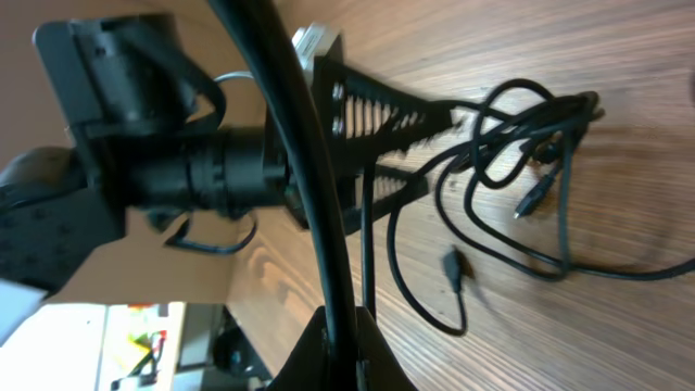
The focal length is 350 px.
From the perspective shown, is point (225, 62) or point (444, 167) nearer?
point (444, 167)

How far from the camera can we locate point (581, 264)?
10.40 inches

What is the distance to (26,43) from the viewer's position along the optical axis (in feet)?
2.16

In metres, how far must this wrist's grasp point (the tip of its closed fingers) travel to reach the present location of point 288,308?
0.59

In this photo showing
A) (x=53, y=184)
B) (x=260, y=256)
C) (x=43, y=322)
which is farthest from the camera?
(x=43, y=322)

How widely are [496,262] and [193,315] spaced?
2.28 meters

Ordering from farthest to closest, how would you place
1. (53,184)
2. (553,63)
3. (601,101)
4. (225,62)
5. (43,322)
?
(43,322) → (225,62) → (553,63) → (601,101) → (53,184)

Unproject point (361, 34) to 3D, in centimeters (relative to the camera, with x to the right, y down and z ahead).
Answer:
(2.7, -25.2, 55.1)

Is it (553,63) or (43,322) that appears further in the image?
(43,322)

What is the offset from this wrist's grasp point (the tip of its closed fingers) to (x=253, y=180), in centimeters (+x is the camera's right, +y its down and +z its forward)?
(-5.2, -4.3, 10.8)

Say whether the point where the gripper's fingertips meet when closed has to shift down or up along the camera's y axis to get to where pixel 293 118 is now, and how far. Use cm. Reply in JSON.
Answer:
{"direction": "up", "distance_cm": 4.7}

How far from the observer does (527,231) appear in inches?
11.85

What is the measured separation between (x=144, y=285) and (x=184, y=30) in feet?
1.95

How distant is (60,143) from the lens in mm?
703

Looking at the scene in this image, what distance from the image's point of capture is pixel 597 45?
27.2 cm

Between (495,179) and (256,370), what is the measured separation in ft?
6.93

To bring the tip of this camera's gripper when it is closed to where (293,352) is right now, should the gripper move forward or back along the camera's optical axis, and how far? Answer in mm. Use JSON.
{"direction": "back", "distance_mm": 27}

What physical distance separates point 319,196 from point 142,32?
171mm

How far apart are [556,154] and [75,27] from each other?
0.32 meters

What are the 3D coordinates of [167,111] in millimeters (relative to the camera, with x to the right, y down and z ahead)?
(-100, -47, 198)

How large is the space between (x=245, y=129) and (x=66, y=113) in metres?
0.09

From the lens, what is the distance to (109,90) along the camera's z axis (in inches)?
7.27

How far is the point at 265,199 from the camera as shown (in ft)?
0.69

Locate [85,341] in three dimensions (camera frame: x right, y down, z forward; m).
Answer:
(-1.465, 0.832, 1.973)

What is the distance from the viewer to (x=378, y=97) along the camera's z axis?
18.5 cm

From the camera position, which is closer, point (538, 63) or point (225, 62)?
point (538, 63)

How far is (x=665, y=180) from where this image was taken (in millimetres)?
230
